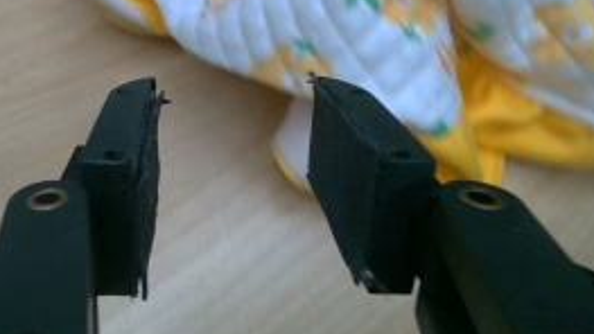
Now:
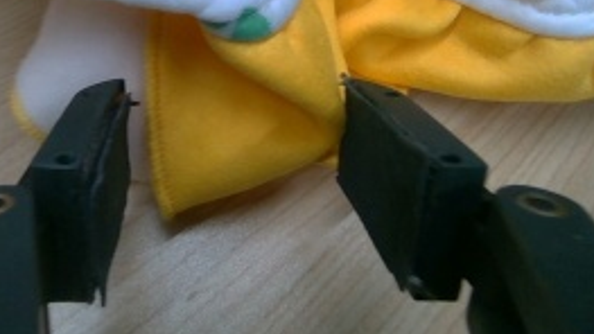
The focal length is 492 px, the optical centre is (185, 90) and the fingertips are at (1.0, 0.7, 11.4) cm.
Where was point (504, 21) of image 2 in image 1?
[571, 118]
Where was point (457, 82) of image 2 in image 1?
[539, 152]
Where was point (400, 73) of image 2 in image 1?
[501, 145]
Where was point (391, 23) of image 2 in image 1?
[498, 116]
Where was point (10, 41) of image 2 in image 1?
[241, 114]
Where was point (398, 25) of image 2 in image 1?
[502, 117]
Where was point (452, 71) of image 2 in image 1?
[536, 145]
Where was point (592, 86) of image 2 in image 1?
out of view
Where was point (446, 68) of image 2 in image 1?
[532, 144]
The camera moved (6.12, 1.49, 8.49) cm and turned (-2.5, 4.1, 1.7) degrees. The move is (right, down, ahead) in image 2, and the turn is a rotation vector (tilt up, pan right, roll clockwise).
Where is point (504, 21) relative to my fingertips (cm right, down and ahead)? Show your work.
Match in image 1: (571, 118)
Lens distortion: small
Without the rotation = (571, 118) rotated by (2.5, -4.1, -1.7) degrees = (517, 85)
Shift in y = 85 - 21 = 64 px
Pixels from centre = 85 - 90 = -5 px
Depth = (focal length · move down - pixels from centre · move ahead) / shift = (492 · 1.49 - (-5) · 8.49) / 64 = (733.08 - (-42.45)) / 64 = 775.53 / 64 = 12.1 cm
Right of the camera = (x - centre x) · depth / focal length = (504 - 185) · 12.1 / 492 = 7.8 cm
Down from the camera = (y - centre y) · depth / focal length = (21 - 90) · 12.1 / 492 = -1.7 cm
From the fingertips = (right, down, depth) - fingertips = (7.8, -1.7, 12.1) - (1.0, 0.7, 11.4) = (6.8, -2.4, 0.7) cm
Would closing now pinch that exact spot? no
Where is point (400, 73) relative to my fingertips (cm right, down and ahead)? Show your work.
Match in image 1: (501, 145)
Lens distortion: small
Without the rotation = (501, 145) rotated by (2.5, -4.1, -1.7) degrees = (454, 113)
Shift in x = 454 - 400 = 54 px
Pixels from centre = 454 - 185 = 269 px
Depth = (focal length · move right - pixels from centre · move ahead) / shift = (492 · 6.12 - 269 · 8.49) / 54 = (3011.04 - 2283.81) / 54 = 727.23 / 54 = 13.5 cm
Right of the camera = (x - centre x) · depth / focal length = (400 - 185) · 13.5 / 492 = 5.9 cm
Down from the camera = (y - centre y) · depth / focal length = (73 - 90) · 13.5 / 492 = -0.5 cm
From the fingertips = (right, down, depth) - fingertips = (5.9, -0.5, 13.5) - (1.0, 0.7, 11.4) = (4.9, -1.2, 2.1) cm
Would closing now pinch that exact spot? no
